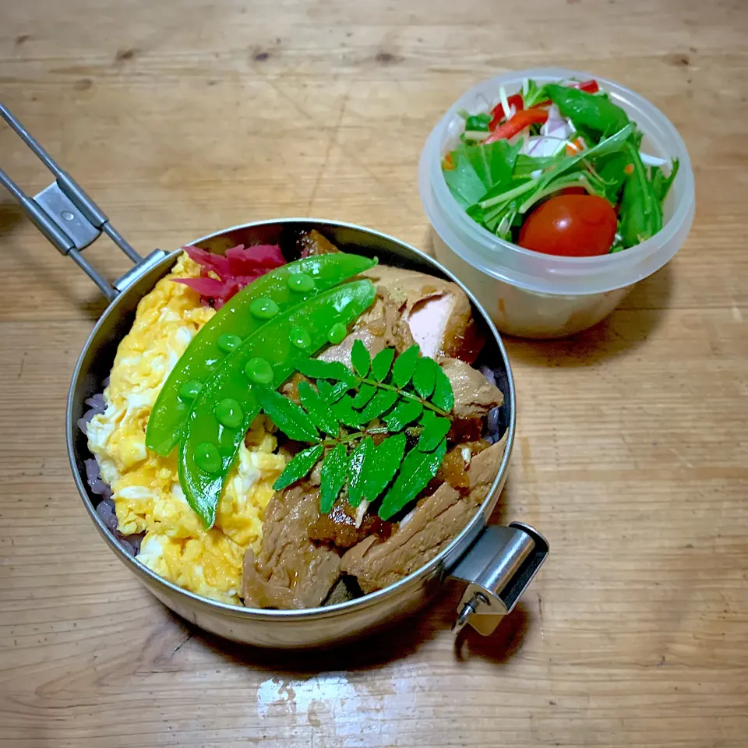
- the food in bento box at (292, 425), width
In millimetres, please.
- Roughly 120 millimetres.
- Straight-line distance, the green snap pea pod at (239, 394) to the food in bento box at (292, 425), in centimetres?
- Roughly 1.9 centimetres.
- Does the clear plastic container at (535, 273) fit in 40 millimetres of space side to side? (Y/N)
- N.
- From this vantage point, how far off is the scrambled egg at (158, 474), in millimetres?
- Roughly 302 millimetres.
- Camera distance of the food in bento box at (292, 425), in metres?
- Roughly 0.291 metres.
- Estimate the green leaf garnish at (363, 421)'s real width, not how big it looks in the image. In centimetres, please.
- Roughly 4.5 centimetres.
